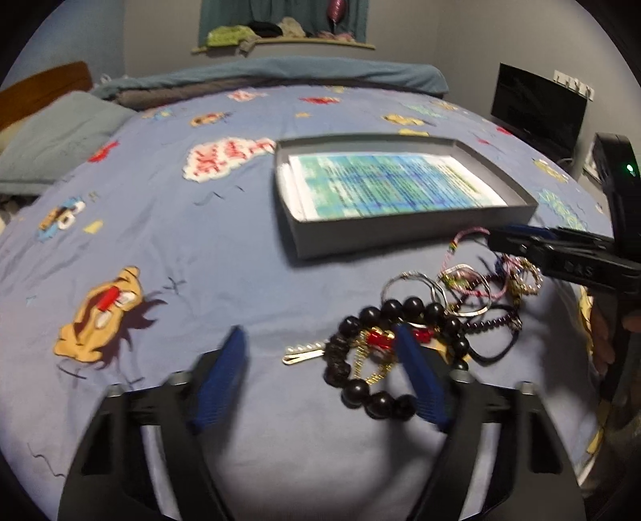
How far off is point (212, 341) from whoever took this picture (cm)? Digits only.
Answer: 13.6
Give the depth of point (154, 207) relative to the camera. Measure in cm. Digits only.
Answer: 23.7
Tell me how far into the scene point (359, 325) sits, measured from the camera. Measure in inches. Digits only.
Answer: 5.5
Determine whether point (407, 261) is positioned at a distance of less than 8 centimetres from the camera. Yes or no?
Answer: no
